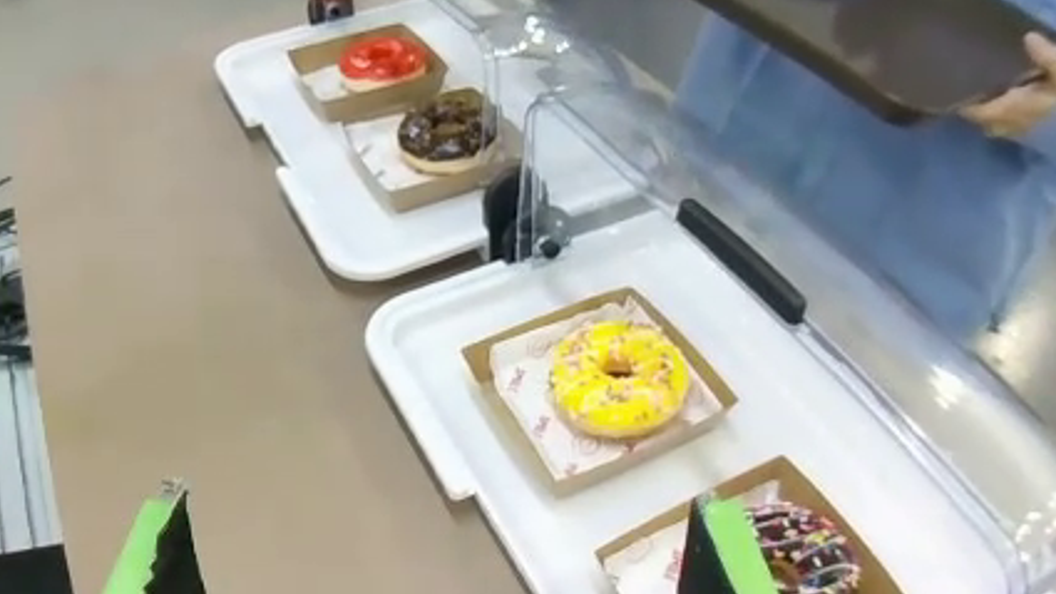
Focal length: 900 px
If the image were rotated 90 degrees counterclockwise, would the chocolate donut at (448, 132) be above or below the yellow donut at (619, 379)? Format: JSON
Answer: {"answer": "below"}
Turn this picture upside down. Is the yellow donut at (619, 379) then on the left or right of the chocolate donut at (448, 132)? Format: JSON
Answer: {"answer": "left"}
